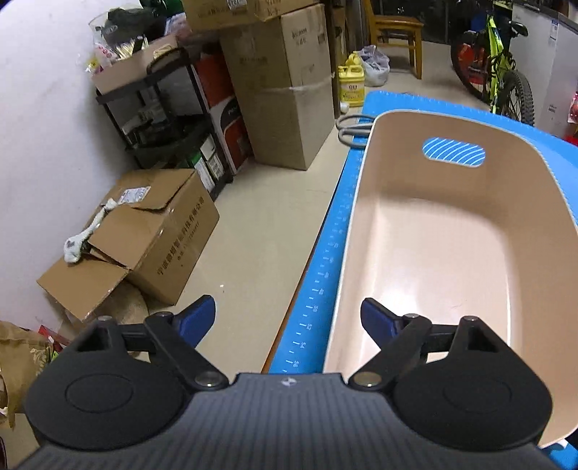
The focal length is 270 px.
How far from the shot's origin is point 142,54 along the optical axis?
1.758ft

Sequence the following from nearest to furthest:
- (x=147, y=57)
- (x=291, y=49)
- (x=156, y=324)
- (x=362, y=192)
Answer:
(x=156, y=324) < (x=362, y=192) < (x=147, y=57) < (x=291, y=49)

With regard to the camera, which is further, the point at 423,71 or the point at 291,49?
the point at 423,71

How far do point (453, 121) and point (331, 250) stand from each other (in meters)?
0.20

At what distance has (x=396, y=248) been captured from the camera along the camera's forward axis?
0.29m

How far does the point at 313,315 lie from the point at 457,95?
6.028 ft

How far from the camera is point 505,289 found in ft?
0.74

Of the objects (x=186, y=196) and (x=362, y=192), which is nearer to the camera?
(x=362, y=192)

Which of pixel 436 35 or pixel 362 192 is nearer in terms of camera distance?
pixel 362 192

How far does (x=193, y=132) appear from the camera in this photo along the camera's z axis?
84.3cm

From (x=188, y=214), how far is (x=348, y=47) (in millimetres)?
1457

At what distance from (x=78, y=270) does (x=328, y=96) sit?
3.818ft

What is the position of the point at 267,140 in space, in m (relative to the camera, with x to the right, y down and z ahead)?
(-0.093, -0.386, 1.032)

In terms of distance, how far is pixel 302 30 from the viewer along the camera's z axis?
2.315 ft

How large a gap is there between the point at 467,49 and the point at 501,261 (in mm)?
1724

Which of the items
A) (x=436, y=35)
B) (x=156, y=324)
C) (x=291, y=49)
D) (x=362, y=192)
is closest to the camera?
(x=156, y=324)

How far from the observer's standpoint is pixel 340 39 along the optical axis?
1.20 m

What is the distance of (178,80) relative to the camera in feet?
2.56

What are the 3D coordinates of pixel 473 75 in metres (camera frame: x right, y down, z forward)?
(0.810, -0.714, 0.832)

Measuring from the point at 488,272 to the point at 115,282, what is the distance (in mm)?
757

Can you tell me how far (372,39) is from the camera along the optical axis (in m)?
1.40

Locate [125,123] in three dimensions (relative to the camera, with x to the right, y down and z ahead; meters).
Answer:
(-0.644, -0.442, 0.842)

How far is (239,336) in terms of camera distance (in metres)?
0.72
